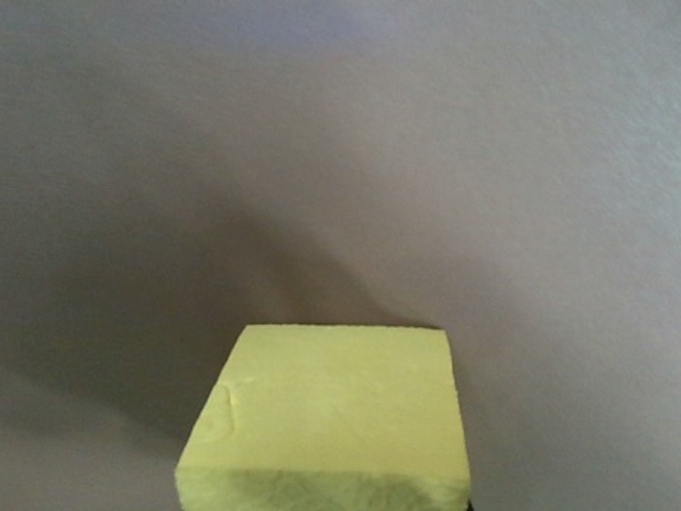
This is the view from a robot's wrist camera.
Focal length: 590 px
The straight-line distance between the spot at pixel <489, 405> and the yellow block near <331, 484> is 7 centimeters.
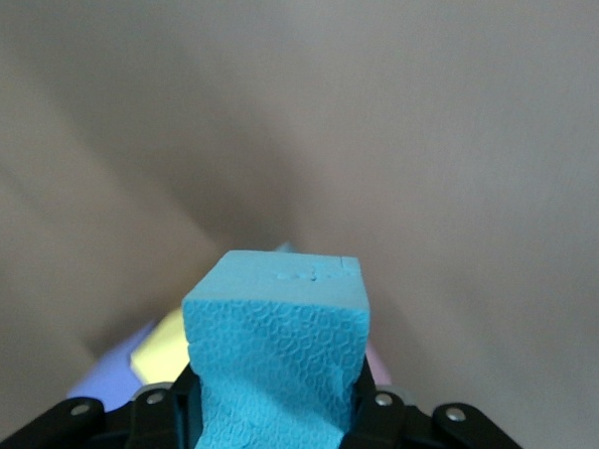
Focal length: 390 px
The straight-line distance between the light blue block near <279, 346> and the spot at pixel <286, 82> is 19 centimeters.
